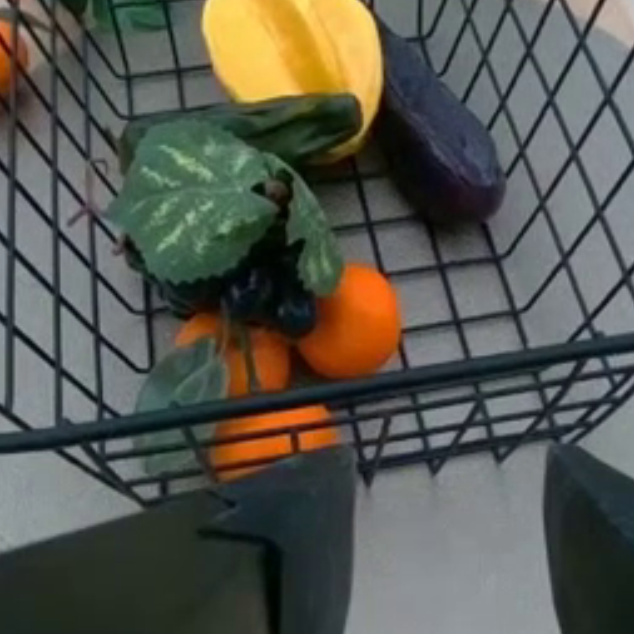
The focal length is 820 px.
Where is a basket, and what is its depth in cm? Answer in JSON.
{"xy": [560, 296], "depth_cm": 32.9}
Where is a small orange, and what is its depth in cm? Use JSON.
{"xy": [347, 349], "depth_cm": 27.4}
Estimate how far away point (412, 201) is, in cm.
34.8
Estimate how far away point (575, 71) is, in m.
0.40
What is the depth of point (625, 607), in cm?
7.5
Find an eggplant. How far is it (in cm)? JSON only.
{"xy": [432, 136], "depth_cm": 32.1}
